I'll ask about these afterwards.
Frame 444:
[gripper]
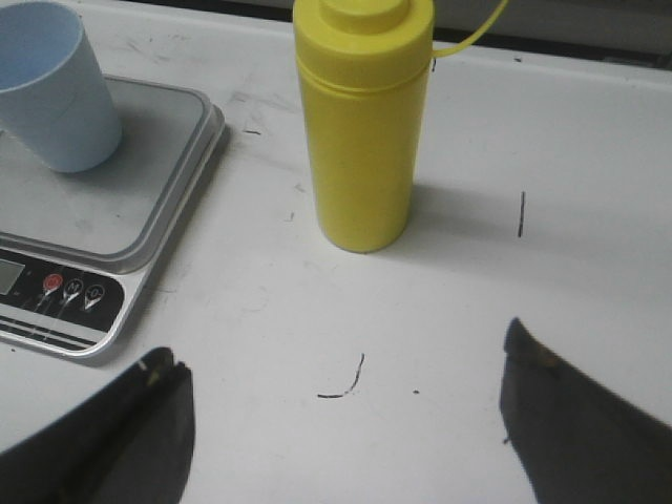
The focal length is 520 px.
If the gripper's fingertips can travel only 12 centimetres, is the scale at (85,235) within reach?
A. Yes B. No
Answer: B.
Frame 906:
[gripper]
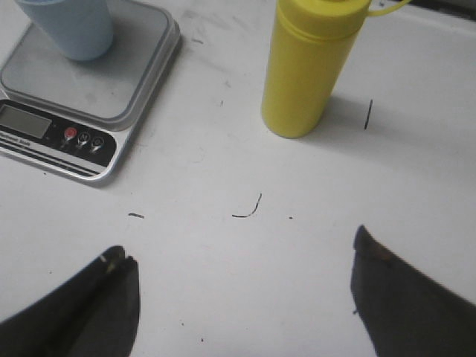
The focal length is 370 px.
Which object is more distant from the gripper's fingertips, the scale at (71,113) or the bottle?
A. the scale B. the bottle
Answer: A.
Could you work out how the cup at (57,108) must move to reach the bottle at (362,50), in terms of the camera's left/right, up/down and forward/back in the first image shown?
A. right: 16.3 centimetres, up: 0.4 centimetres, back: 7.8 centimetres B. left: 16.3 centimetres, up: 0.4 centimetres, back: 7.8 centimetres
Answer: A.
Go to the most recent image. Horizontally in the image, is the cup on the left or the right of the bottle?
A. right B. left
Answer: B.
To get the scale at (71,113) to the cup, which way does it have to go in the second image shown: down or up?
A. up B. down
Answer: A.
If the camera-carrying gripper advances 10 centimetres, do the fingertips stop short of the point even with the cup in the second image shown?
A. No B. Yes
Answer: B.
